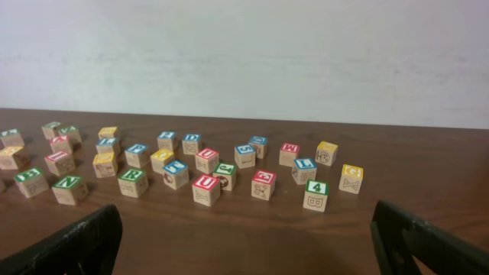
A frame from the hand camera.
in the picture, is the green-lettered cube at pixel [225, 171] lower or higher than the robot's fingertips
Higher.
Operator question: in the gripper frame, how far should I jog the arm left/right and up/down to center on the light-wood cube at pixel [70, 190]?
Left: 243 millimetres, down: 143 millimetres.
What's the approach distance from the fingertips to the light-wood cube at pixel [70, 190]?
About 210 millimetres.
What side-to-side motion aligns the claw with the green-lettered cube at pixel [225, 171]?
Left: 28 millimetres.
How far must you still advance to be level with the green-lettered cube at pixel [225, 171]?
About 255 millimetres.
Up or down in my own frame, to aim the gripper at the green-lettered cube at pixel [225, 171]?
Down.
